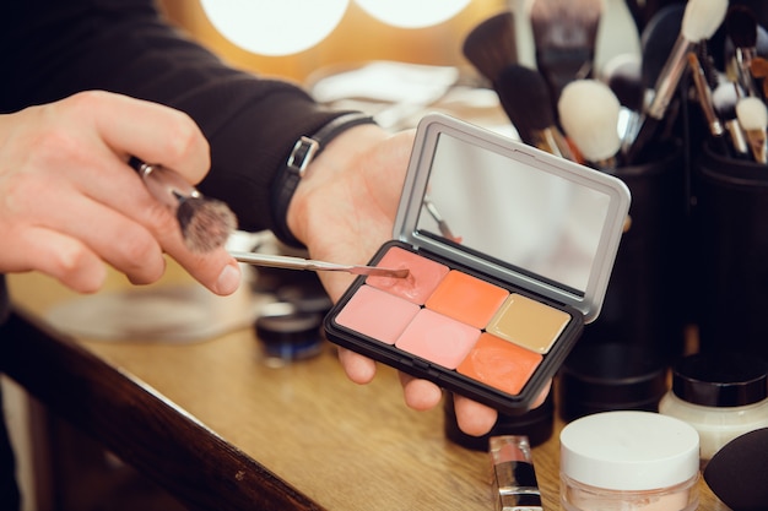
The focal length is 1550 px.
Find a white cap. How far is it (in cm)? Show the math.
Position in the image: (629, 451)
Opposite edges: (561, 450), (698, 452)
Span in pixels = sqrt((698 - 561)**2 + (452 - 450)**2) = 137 px
Physical span ~ 5.7 cm
Depth = focal length * physical span / span in pixels = 1550 * 5.7 / 137 = 64.5 cm
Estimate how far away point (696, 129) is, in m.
0.781
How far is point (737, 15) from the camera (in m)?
0.706
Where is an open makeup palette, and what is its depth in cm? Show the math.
Position in the image: (487, 266)
Opposite edges: (406, 371), (563, 161)
Span in pixels = sqrt((563 - 406)**2 + (371 - 161)**2) = 262 px
Physical span ~ 12.2 cm
Depth = focal length * physical span / span in pixels = 1550 * 12.2 / 262 = 72.2 cm
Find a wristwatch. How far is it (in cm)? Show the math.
Position in the image: (299, 168)
Opposite edges: (272, 229), (349, 113)
Span in pixels = sqrt((349 - 272)**2 + (229 - 113)**2) = 139 px
Physical span ~ 7.1 cm
Depth = focal length * physical span / span in pixels = 1550 * 7.1 / 139 = 79.2 cm
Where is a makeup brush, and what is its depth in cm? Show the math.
Position in the image: (314, 265)
Opposite edges: (230, 254), (410, 273)
Span in pixels = sqrt((410 - 230)**2 + (273 - 254)**2) = 181 px
Physical span ~ 7.9 cm
Depth = focal length * physical span / span in pixels = 1550 * 7.9 / 181 = 67.7 cm
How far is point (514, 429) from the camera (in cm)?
71.6
